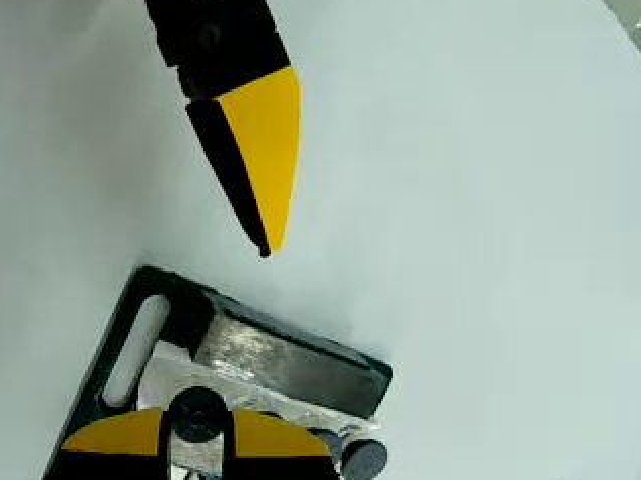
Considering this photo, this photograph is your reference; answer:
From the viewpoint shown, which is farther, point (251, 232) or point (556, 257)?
point (556, 257)

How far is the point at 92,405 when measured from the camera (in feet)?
0.528

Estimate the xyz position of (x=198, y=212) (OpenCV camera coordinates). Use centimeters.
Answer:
(-5.3, -1.2, 18.0)

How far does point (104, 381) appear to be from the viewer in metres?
0.163

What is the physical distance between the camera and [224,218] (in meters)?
0.184

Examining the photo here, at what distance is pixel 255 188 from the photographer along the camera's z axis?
0.103 metres

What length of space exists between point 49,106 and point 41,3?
0.055 meters

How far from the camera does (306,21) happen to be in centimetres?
19.8

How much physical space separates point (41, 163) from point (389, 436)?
0.228m

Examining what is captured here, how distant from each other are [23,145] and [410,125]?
7.52 inches

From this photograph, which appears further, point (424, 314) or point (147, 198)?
point (424, 314)

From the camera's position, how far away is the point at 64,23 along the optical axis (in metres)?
0.151

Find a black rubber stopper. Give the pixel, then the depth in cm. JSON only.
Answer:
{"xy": [198, 413], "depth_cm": 11.1}

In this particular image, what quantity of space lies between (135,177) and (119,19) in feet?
0.252

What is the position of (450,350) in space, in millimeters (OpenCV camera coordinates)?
(78, 64, 238)

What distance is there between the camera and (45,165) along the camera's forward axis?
15.3 centimetres

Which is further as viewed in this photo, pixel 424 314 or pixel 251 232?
pixel 424 314

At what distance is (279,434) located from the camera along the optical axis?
3.77 inches
